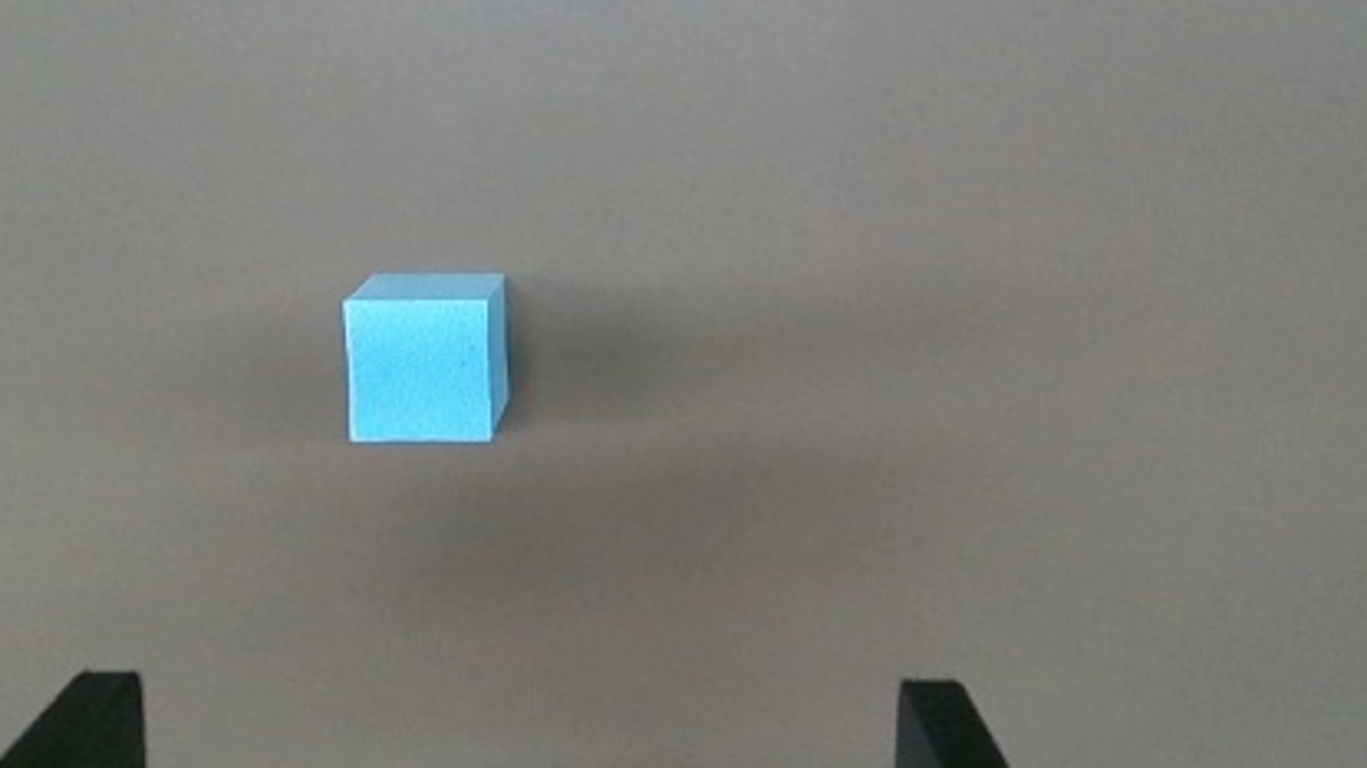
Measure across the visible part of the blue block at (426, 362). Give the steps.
True size ~ 7.1 cm
Opposite edges: (426, 275), (426, 443)
Size in pixels = 443 - 275 = 168 px
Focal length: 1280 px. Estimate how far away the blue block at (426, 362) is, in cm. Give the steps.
Depth = focal length * true size / size in pixels = 1280 * 7.1 / 168 = 54.1 cm
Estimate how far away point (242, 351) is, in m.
0.584
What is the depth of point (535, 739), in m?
0.614
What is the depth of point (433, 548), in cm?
59.9
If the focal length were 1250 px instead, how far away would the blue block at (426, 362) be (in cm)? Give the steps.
Depth = focal length * true size / size in pixels = 1250 * 7.1 / 168 = 52.8 cm
